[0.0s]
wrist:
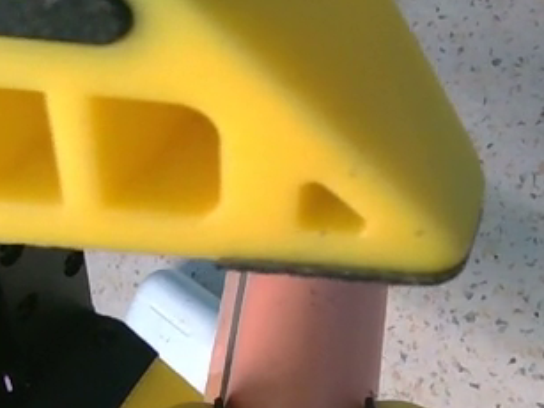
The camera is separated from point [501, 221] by 224 mm.
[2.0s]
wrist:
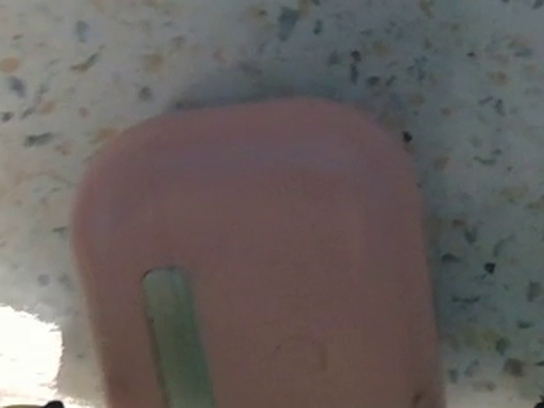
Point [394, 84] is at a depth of 95 mm.
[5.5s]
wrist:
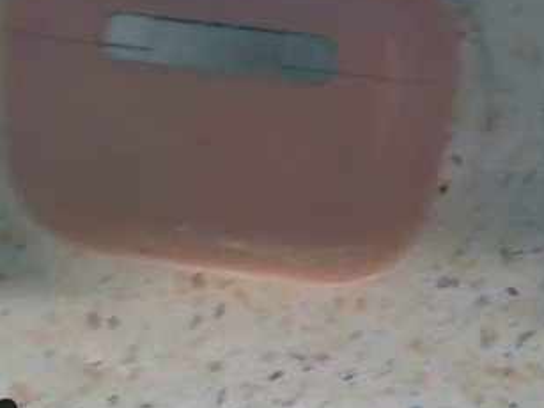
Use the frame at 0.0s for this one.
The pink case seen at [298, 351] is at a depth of 78 mm.
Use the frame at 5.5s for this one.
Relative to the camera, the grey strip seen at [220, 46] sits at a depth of 99 mm.
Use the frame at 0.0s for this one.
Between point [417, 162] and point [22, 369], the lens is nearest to point [417, 162].
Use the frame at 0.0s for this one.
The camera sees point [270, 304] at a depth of 81 mm.
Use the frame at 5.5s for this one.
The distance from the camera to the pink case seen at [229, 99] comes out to 100 mm.
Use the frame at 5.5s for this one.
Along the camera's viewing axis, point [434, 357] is 112 mm out.
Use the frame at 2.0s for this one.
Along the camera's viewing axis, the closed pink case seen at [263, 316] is 84 mm out.
